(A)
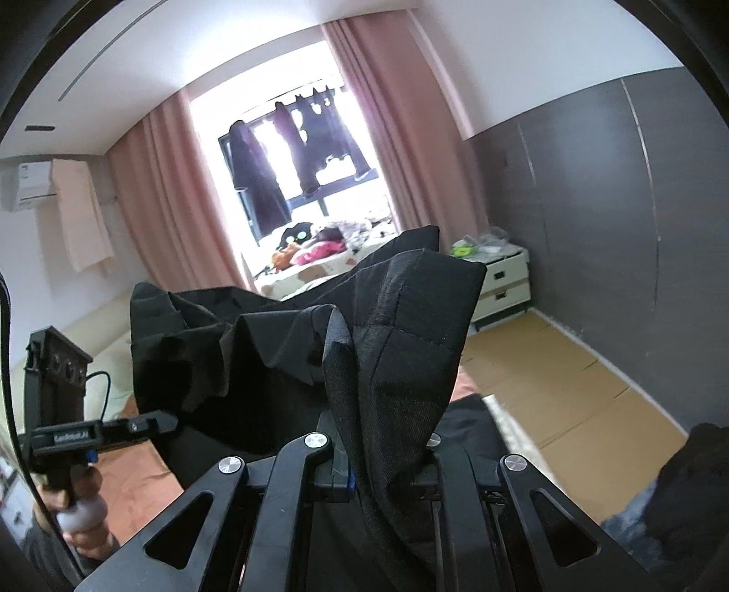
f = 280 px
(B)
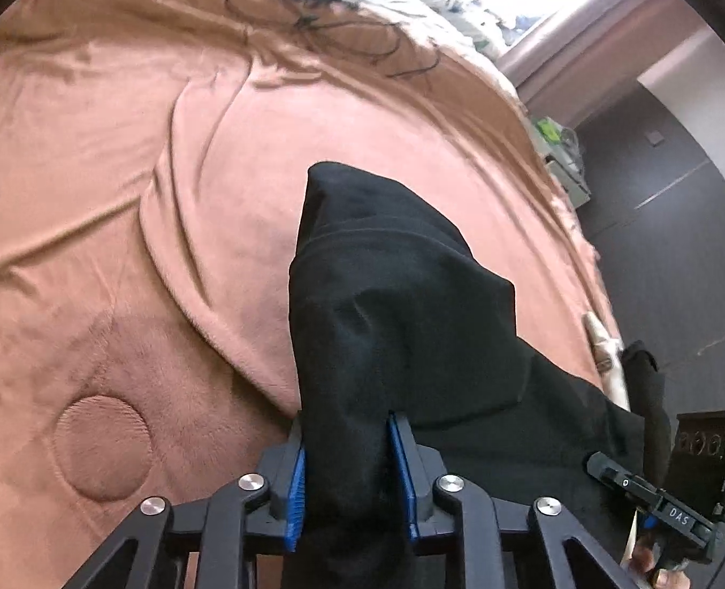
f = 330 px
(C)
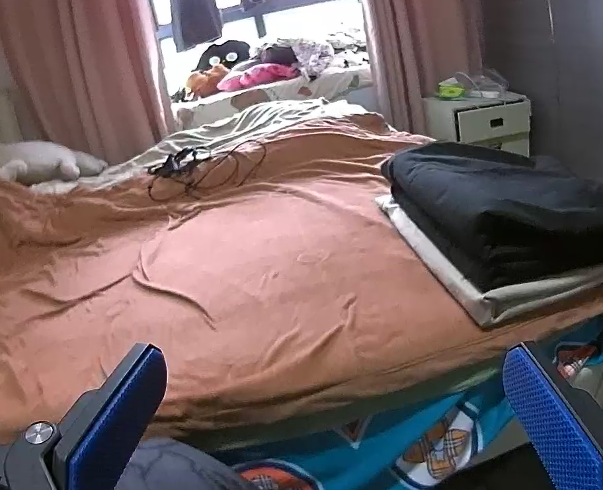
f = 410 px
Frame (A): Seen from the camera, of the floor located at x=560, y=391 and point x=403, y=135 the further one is point x=403, y=135.
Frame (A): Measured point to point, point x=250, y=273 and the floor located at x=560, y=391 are 2.0 m apart.
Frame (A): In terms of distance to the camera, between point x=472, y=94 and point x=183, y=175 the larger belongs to point x=183, y=175.
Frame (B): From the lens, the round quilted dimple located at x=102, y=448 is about 0.1 m away.
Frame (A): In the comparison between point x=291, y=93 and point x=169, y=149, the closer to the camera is point x=169, y=149.
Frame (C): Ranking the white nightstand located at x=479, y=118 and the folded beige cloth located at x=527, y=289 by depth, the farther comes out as the white nightstand.
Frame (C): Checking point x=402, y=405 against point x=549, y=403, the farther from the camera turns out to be point x=402, y=405.
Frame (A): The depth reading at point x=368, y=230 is 2.0 m.
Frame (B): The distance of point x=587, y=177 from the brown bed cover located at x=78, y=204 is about 2.0 m.
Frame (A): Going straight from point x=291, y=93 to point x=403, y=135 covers 1.2 m.
